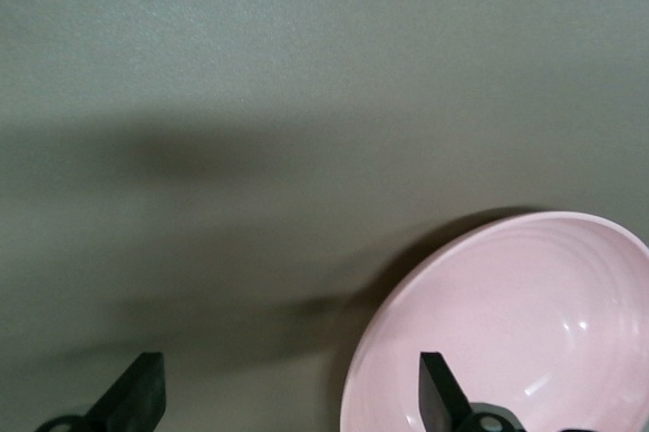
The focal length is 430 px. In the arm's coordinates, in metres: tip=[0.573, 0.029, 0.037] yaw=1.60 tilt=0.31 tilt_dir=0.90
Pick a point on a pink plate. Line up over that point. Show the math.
Pink plate: at (539, 327)
Spot straight below the gripper: (276, 306)
Error right in the image ≈ 0.150 m
Error up in the image ≈ -0.037 m
Image right, in the arm's axes = (cos(yaw), sin(yaw)) = (cos(1.60), sin(1.60)) = (-0.029, 1.000)
Image up, in the arm's axes = (-sin(yaw), cos(yaw)) = (-1.000, -0.029)
Move = error right × image right + error up × image up = 0.150 × (-0.029, 1.000) + (-0.037) × (-1.000, -0.029) = (0.033, 0.151) m
Target = tip + move = (0.573, 0.029) + (0.033, 0.151) = (0.606, 0.180) m
Length of the move = √(0.033² + 0.151²) = 0.155 m
Lined up before moving (within 0.02 m)? 0.155 ≥ 0.02, so no
